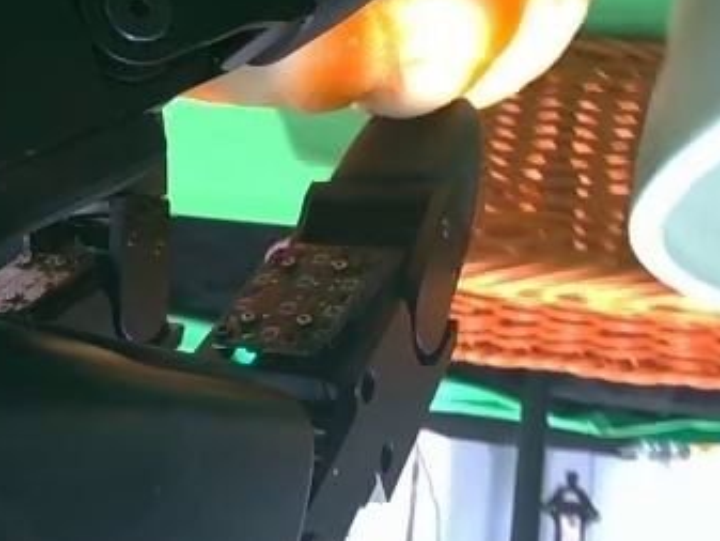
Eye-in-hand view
Question: What depth does the camera see the point at (678, 388) at?
[a] 1.339m
[b] 0.788m
Answer: [b]

Question: What's the range from the camera to the point at (684, 276)?
[a] 0.124m
[b] 0.265m
Answer: [a]

Question: Less than 0.8m between the lens and the point at (592, 539)?
[a] No
[b] Yes
Answer: [a]

Question: I'd like to know the distance between the point at (684, 276) and the point at (592, 539).
[a] 0.335m
[b] 2.654m
[c] 0.668m
[d] 1.332m
Answer: [d]

Question: Give me the direct distance from the point at (678, 388) to the point at (443, 490).
[a] 1.063m
[b] 0.487m
[c] 0.224m
Answer: [a]

Question: distance camera the point at (541, 319)
[a] 0.267m
[b] 0.778m
[c] 0.544m
[d] 0.381m
Answer: [d]

Question: I'd like the distance from the camera to the point at (460, 520).
[a] 1.700m
[b] 3.500m
Answer: [a]

